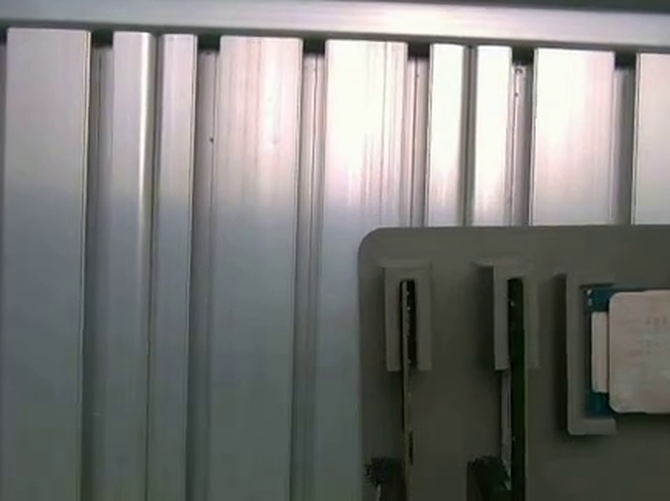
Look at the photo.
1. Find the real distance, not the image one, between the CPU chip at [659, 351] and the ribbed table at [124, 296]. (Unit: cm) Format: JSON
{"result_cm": 19.6}
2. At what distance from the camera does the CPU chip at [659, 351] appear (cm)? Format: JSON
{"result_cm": 20.2}
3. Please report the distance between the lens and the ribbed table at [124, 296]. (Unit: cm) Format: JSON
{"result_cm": 23.6}
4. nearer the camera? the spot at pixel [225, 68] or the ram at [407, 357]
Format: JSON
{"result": "ram at [407, 357]"}
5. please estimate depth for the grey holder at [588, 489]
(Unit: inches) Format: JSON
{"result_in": 8.4}
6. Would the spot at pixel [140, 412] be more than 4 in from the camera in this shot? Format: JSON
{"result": true}
